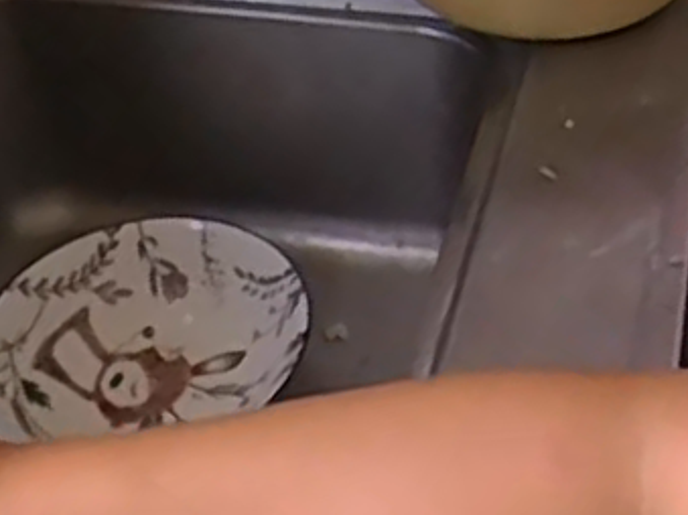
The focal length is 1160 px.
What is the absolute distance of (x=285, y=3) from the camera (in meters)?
0.714

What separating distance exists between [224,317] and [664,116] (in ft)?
1.070

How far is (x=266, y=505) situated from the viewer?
377 millimetres

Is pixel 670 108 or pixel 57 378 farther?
pixel 57 378

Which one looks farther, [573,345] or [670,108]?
[670,108]

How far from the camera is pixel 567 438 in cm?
35.2

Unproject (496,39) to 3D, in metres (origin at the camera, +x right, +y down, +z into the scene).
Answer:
(0.088, -0.127, 0.664)

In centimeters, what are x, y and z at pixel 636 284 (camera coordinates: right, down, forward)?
(12.9, 1.2, 50.3)

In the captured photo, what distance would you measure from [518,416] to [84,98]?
0.505m

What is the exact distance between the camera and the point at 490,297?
1.699 ft

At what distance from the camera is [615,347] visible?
486mm

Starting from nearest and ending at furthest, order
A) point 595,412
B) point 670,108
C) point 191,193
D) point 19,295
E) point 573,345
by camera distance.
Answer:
1. point 595,412
2. point 573,345
3. point 670,108
4. point 19,295
5. point 191,193

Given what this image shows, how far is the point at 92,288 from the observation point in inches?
30.26

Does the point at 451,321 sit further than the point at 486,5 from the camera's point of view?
No

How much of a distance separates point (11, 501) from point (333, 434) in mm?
109

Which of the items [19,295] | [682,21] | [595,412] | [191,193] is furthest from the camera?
[191,193]

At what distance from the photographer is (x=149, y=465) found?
0.388m

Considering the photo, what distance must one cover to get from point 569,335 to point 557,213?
7.3 cm

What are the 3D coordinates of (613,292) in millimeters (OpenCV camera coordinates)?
(119, 16, 505)

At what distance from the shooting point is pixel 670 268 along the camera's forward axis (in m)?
0.507

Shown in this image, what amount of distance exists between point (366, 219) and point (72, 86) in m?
0.214

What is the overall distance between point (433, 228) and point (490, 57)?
0.495 ft

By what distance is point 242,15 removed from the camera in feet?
2.363
